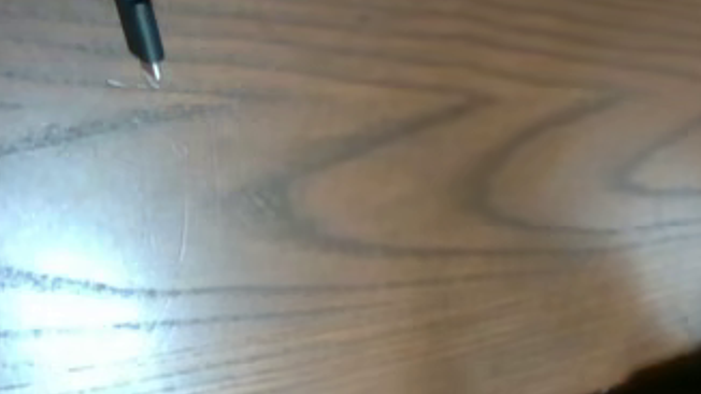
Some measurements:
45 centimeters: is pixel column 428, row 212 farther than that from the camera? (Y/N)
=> N
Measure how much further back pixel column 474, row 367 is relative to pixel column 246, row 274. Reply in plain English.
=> 8.8 centimeters farther.
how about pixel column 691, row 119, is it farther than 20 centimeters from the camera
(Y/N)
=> Y
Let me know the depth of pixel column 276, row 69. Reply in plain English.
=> Looks like 24.7 centimeters.
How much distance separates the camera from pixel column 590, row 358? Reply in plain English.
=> Approximately 41.4 centimeters.
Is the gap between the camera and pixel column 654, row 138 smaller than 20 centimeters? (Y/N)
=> N
